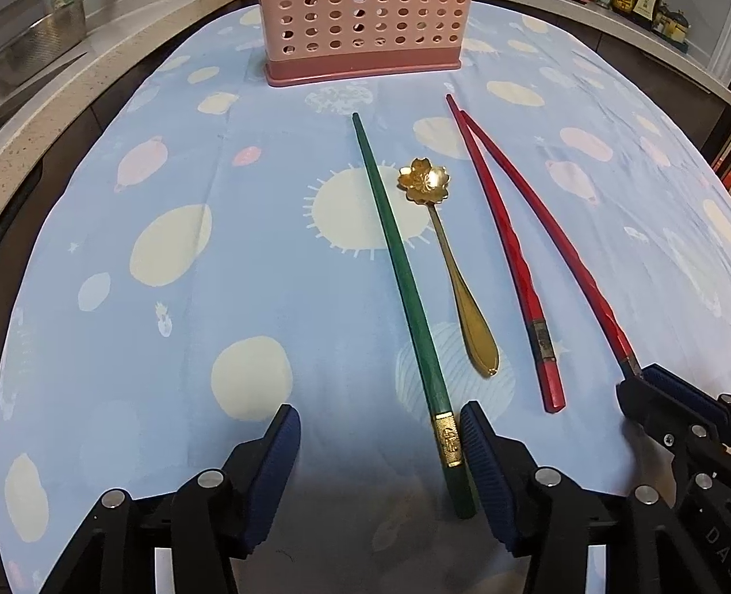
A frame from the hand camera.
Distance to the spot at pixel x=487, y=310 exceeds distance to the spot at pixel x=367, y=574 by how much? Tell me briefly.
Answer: It's 54 millimetres farther away.
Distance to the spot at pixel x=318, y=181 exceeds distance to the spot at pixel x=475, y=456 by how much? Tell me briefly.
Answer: It's 90 millimetres farther away.
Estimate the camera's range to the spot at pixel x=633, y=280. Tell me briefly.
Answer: The depth is 157 millimetres.
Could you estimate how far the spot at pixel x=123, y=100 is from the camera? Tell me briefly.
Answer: Somewhere near 311 millimetres.
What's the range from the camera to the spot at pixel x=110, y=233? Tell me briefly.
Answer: I'd say 172 millimetres.
